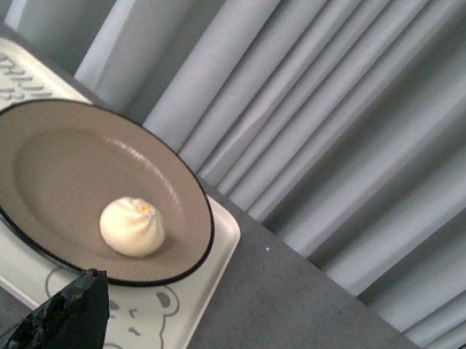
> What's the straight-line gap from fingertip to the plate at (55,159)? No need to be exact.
around 0.38 meters
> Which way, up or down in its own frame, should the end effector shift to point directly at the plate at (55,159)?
down
